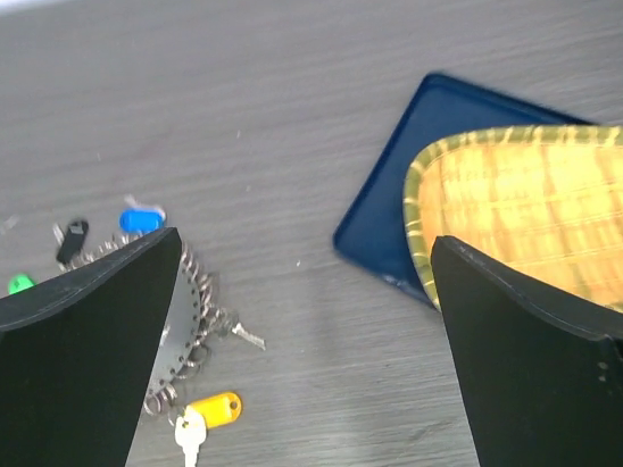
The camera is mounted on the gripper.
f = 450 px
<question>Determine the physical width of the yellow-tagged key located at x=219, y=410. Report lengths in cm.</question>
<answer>3</answer>
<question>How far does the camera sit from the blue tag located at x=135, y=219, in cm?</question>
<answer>43</answer>
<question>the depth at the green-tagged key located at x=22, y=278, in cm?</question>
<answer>42</answer>
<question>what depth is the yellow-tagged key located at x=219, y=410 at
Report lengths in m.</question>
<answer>0.35</answer>
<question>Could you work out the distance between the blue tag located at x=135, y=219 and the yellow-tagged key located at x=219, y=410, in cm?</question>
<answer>19</answer>
